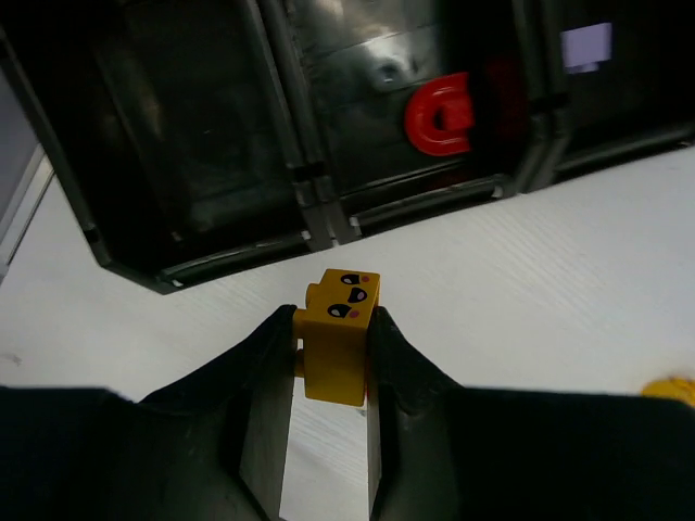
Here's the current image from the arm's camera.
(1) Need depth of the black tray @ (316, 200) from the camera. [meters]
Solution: 0.21m
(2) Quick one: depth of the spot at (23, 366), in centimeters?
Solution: 32cm
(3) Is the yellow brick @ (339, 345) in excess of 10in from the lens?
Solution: No
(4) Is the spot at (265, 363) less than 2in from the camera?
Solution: No
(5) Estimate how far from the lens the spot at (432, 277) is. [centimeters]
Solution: 31cm
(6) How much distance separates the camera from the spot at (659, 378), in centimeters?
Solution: 35cm
